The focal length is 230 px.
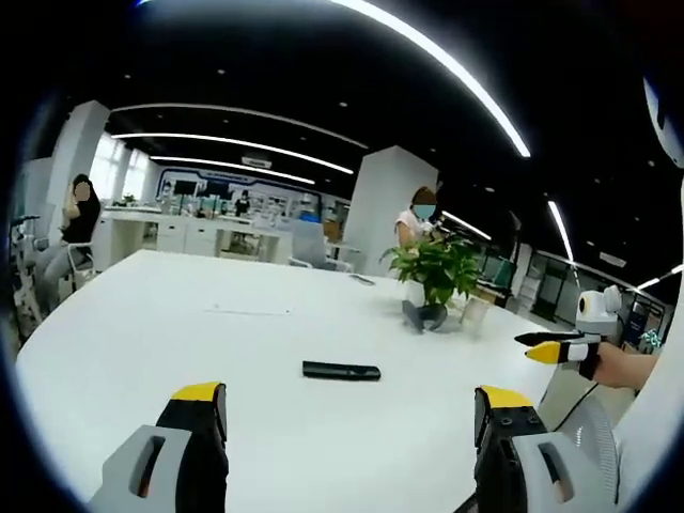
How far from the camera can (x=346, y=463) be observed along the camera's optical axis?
206mm

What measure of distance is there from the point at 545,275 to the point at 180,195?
7.949m

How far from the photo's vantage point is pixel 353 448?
23.4 centimetres

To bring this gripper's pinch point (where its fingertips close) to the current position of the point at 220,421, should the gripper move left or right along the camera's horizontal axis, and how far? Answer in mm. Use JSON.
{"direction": "left", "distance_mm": 58}

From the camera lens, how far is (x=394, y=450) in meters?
0.238

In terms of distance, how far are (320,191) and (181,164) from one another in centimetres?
345.2

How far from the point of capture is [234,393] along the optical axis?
0.886 feet

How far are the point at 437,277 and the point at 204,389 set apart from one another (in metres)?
0.763

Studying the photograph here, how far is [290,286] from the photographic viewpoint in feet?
2.719

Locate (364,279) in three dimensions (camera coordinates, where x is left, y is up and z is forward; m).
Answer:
(-0.063, -0.029, 1.262)

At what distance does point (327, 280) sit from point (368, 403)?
757mm

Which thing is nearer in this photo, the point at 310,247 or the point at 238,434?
the point at 238,434

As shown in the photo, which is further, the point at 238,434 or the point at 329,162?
the point at 329,162

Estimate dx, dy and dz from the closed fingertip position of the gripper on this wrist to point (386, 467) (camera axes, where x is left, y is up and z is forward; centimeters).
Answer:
(-4.4, -19.5, 8.2)

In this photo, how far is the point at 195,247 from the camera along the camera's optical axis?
2053mm

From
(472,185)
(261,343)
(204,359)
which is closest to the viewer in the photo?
(204,359)

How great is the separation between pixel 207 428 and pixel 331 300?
0.740 metres

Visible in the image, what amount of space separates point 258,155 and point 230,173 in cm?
75.5

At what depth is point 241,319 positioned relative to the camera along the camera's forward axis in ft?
1.623

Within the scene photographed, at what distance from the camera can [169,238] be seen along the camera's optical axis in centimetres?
186.9

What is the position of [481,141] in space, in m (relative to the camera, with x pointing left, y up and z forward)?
(-1.484, 1.541, 1.980)

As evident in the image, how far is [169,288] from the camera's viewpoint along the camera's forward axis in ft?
1.662

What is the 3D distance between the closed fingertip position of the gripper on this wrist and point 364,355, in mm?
386

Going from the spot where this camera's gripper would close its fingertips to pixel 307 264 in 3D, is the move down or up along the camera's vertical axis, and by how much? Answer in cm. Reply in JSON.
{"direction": "up", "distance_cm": 12.6}

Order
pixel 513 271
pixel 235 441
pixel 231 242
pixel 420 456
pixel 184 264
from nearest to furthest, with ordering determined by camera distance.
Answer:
1. pixel 235 441
2. pixel 420 456
3. pixel 184 264
4. pixel 513 271
5. pixel 231 242

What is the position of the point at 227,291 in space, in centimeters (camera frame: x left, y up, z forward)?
(39.5, -5.3, 62.6)

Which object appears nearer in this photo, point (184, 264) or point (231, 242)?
point (184, 264)
